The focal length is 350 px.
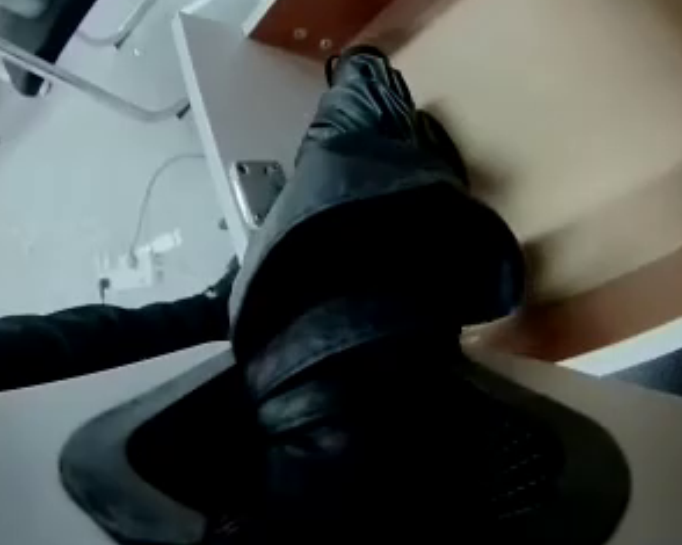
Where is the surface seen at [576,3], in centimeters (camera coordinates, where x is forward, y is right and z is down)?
(15.6, 15.8, -16.3)

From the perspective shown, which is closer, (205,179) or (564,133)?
(564,133)

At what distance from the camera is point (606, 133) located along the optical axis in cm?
17.8

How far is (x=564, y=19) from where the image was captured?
0.540 feet

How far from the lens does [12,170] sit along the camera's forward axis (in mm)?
1115

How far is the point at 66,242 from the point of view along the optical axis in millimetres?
1010

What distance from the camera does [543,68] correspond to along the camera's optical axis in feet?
0.61

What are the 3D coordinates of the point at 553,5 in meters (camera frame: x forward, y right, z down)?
(0.165, 0.145, -0.166)

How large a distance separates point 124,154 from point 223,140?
0.94 meters

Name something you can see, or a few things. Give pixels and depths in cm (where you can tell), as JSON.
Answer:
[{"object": "umbrella", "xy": [374, 235]}, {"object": "bare drawer floor", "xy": [634, 73], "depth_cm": 15.4}]

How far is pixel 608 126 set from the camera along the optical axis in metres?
0.17

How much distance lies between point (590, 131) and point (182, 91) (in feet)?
3.11

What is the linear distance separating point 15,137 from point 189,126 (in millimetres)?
1058

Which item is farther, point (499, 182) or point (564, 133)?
point (499, 182)

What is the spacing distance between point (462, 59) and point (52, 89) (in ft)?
5.05

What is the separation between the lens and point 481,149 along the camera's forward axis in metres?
0.23

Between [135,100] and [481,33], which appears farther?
[135,100]

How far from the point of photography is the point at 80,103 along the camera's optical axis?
94.6 centimetres
